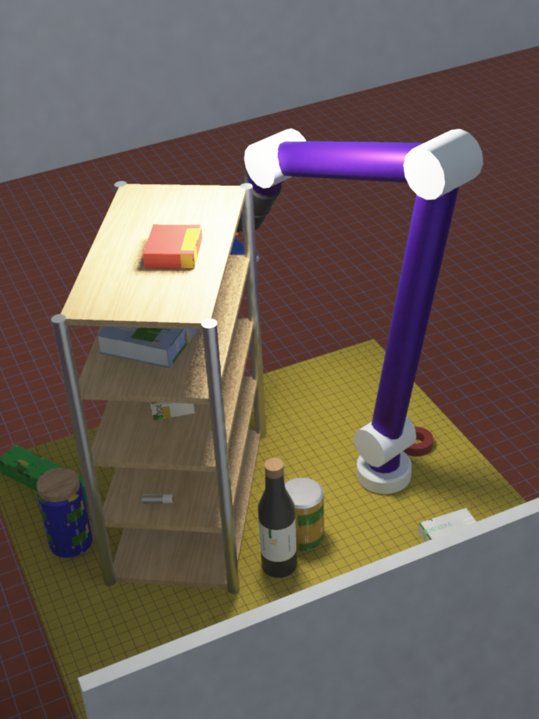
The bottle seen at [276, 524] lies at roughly 172 cm from the camera.
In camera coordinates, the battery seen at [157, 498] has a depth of 174 cm.
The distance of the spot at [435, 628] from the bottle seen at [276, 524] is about 39 cm.
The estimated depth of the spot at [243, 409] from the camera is 193 cm.
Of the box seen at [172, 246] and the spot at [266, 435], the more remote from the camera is the spot at [266, 435].
